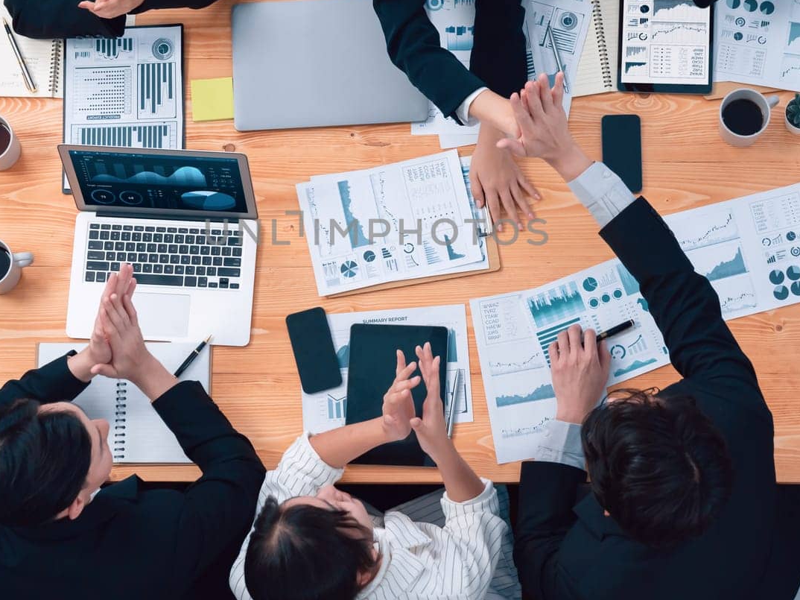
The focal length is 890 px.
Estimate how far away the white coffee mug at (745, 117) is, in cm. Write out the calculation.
Opposite edges: (719, 105), (777, 105)
Physical span across the line of sight ≈ 10.9 cm
Span in pixels = 777 - 719 = 58 px
Depth = focal length × physical span / span in pixels = 890 × 10.9 / 58 = 167.3 cm
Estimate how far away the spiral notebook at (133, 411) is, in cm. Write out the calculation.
Opposite edges: (36, 365), (211, 365)
Physical span across the line of sight ≈ 32.4 cm
Span in pixels = 211 - 36 = 175 px
Depth = focal length × physical span / span in pixels = 890 × 32.4 / 175 = 164.8 cm
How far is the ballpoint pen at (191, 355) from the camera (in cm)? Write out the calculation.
Opposite edges: (210, 336), (175, 377)
Physical span across the line of sight ≈ 10.2 cm
Span in pixels = √((210 - 175)² + (377 - 336)²) = 54 px
Depth = focal length × physical span / span in pixels = 890 × 10.2 / 54 = 168.1 cm
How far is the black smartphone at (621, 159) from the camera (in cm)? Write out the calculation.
Opposite edges: (633, 114), (636, 194)
Physical span across the line of sight ≈ 15.6 cm
Span in pixels = √((636 - 633)² + (194 - 114)²) = 80 px
Depth = focal length × physical span / span in pixels = 890 × 15.6 / 80 = 173.6 cm
